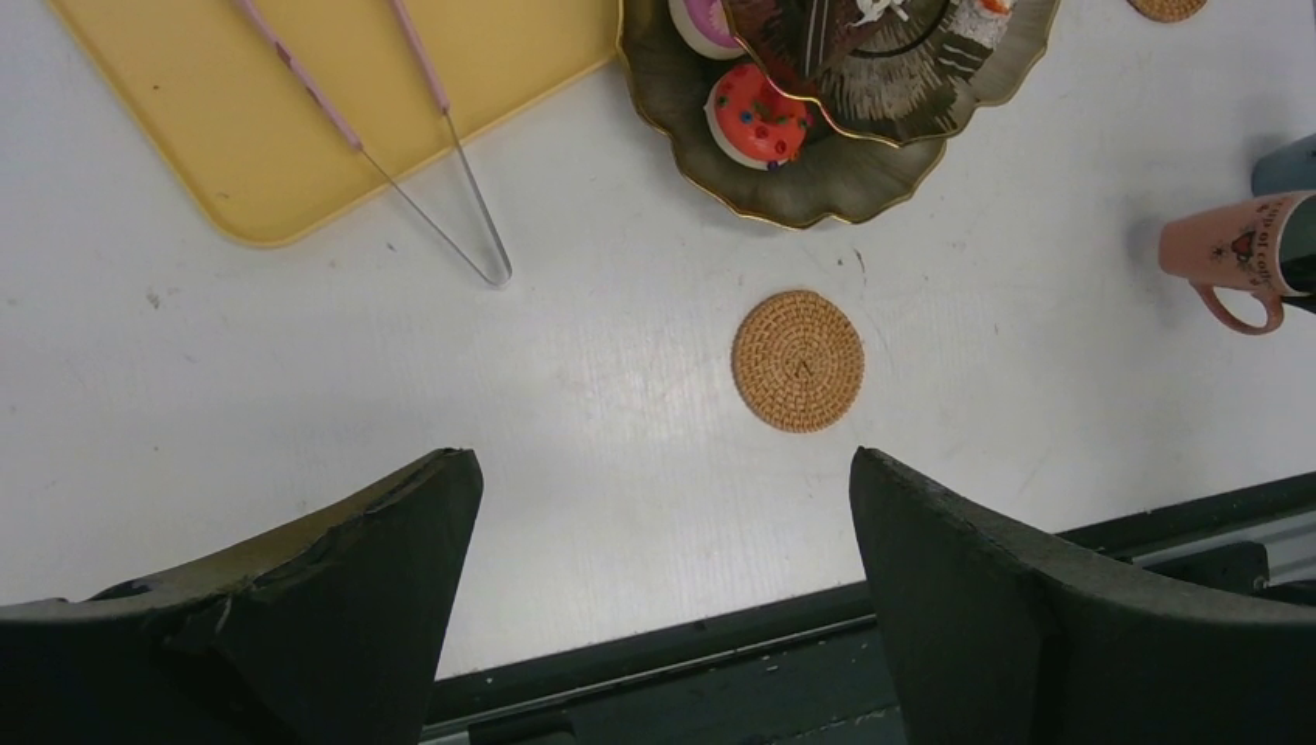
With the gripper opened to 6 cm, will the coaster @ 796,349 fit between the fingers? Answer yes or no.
No
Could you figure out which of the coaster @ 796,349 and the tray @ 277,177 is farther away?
The coaster
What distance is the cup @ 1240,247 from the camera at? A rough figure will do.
46 cm
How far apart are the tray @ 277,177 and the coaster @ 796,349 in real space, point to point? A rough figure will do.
35 cm
